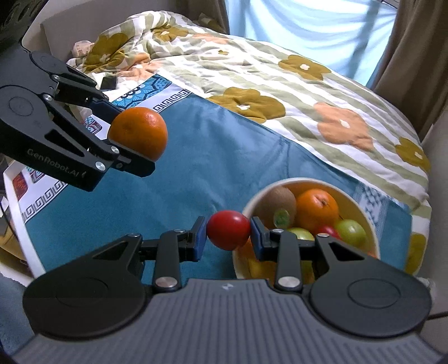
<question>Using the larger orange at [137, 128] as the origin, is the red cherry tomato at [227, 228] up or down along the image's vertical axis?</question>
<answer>Down</answer>
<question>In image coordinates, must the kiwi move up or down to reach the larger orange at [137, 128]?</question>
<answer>Up</answer>
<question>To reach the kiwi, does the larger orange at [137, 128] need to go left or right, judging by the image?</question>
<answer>Right</answer>
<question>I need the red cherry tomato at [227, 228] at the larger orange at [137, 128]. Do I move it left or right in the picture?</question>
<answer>Left</answer>
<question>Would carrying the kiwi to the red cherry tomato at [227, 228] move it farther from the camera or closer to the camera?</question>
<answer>Closer</answer>
